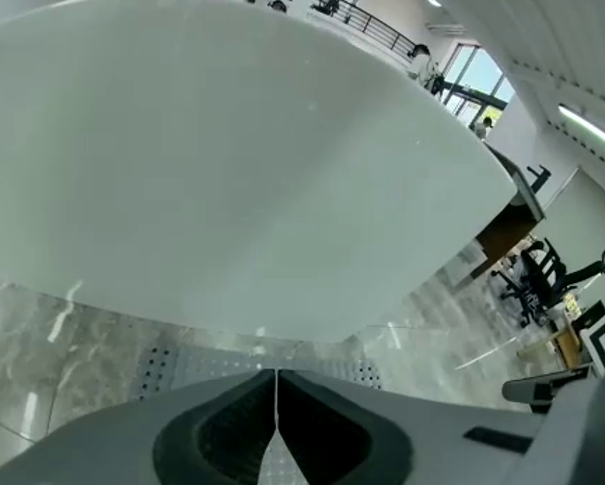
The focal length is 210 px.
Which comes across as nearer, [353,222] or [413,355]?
[353,222]

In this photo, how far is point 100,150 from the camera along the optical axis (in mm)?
155

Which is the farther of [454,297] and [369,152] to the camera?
[454,297]

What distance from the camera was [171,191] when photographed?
0.21 meters

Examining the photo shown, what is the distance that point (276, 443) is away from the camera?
33.6 centimetres

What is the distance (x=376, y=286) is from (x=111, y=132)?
18.73 inches

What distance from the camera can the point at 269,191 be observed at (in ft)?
0.76

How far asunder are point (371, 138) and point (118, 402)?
0.61 m

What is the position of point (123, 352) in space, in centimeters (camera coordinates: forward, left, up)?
(33.3, 39.5, -24.1)

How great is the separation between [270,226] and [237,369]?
14.74 inches

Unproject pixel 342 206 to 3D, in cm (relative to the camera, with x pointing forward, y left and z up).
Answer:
(26.1, -4.9, 4.4)

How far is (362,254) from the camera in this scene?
337 mm

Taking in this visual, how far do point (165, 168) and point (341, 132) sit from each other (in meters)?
0.18

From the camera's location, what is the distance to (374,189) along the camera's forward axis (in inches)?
9.73

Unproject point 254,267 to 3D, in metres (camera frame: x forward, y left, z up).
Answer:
(0.324, 0.076, -0.038)

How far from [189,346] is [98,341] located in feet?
0.73

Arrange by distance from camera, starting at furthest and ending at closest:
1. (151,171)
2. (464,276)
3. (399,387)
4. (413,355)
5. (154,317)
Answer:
(464,276) → (413,355) → (399,387) → (154,317) → (151,171)

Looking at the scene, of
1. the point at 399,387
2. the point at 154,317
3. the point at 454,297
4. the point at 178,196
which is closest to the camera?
the point at 178,196

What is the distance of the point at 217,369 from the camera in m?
0.41

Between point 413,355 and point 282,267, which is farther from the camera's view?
point 413,355

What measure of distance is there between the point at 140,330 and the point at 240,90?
20.70 inches

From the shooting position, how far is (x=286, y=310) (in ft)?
1.43

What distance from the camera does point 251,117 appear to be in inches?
6.76
